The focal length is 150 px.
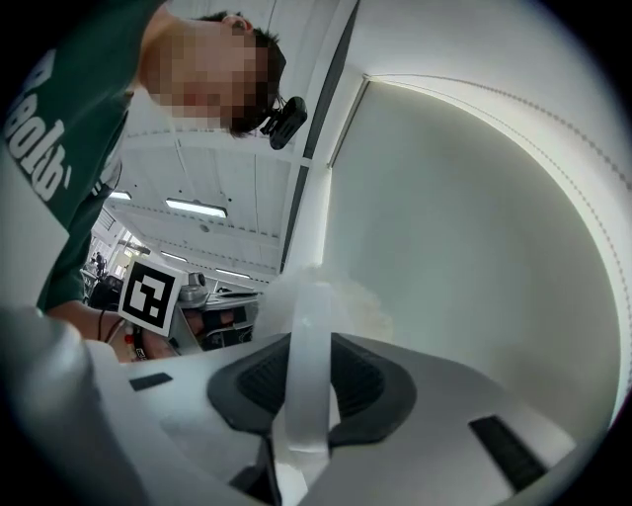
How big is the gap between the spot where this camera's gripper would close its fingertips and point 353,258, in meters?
0.349

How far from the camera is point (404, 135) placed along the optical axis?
0.278 meters

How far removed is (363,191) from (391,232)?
0.833ft

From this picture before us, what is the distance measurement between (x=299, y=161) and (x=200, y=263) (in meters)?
5.463

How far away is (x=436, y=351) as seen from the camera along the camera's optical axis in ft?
0.420

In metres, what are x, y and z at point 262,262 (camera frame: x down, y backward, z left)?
(0.175, -4.120, 1.563)

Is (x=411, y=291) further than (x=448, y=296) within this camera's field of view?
Yes

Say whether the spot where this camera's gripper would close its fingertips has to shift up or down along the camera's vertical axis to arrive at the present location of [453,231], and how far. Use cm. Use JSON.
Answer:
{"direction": "up", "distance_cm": 8.4}

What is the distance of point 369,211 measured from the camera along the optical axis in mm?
393

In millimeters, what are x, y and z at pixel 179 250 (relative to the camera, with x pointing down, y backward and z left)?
(-192, -3907, 4550)

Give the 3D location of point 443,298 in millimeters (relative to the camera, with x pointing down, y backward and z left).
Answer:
(51, -143, -152)

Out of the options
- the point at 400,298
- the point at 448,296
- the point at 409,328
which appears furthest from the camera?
the point at 400,298

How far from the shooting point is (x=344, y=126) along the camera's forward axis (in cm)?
89.5

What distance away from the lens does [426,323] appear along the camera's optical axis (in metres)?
0.157

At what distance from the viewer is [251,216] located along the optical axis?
8.055 ft

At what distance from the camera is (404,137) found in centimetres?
27.7

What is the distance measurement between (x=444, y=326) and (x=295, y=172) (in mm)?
1711

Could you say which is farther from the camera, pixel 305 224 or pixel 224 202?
pixel 224 202

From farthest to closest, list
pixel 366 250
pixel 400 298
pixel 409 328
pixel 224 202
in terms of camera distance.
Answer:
1. pixel 224 202
2. pixel 366 250
3. pixel 400 298
4. pixel 409 328

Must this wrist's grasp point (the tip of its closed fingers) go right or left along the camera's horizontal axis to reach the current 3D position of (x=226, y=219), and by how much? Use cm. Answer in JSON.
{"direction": "left", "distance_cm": 172.7}

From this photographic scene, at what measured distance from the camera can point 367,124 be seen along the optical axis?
1.769 feet

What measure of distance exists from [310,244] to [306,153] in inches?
43.93

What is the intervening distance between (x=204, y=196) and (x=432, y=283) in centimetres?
293.1

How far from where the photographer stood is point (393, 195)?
0.979 feet

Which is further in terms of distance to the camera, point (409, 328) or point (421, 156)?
point (421, 156)

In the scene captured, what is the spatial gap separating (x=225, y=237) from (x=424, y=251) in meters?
3.733

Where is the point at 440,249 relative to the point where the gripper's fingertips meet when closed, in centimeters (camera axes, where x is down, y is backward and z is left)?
(-6.2, -5.8, -17.1)
